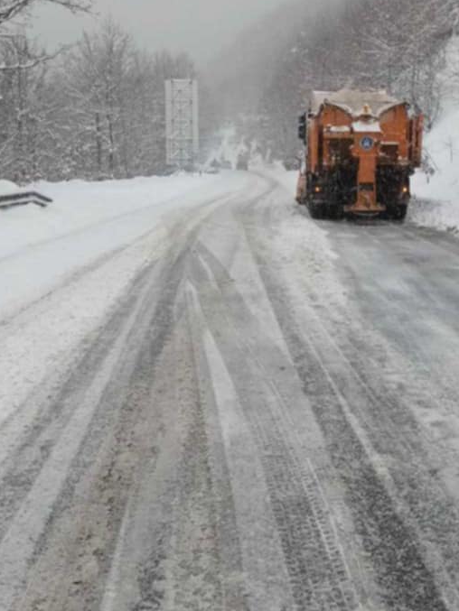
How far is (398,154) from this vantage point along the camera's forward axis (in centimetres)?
1450

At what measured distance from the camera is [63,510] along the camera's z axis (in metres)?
2.71

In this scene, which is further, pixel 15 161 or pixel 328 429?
pixel 15 161

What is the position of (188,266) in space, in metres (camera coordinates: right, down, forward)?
(-0.47, -0.44, 8.33)

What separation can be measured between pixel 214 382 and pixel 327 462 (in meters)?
1.26

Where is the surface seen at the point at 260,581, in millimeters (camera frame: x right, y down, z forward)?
(102, 906, 2190)

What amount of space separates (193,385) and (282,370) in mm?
617

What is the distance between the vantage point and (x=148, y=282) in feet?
24.2

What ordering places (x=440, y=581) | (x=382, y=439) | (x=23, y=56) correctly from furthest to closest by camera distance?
(x=23, y=56), (x=382, y=439), (x=440, y=581)

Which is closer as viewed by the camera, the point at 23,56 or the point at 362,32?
the point at 23,56

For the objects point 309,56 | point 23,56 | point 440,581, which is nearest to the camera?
point 440,581

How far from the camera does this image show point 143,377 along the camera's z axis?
14.1ft

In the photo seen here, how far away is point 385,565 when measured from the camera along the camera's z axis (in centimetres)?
226

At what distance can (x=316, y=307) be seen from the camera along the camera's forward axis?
618cm

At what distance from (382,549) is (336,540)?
17cm

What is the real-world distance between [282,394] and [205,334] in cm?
143

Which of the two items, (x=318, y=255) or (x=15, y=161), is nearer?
(x=318, y=255)

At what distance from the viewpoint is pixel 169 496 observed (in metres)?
2.79

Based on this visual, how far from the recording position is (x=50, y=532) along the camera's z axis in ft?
8.33

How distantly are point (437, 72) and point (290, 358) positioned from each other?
1562 inches

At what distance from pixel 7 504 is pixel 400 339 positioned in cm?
326

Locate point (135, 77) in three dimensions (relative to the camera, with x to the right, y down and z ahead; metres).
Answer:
(-7.40, -18.16, 58.02)

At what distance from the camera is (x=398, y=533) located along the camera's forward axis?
2.45 m
